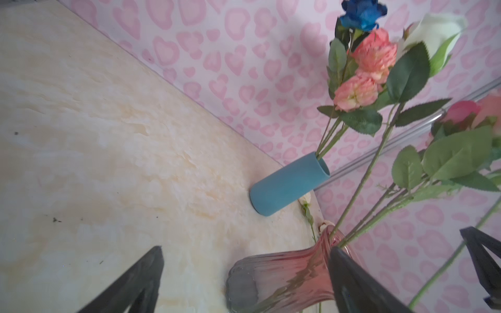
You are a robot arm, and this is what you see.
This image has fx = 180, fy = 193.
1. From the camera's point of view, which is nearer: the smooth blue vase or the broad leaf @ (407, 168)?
The broad leaf.
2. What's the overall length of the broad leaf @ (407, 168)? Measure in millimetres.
51 mm.
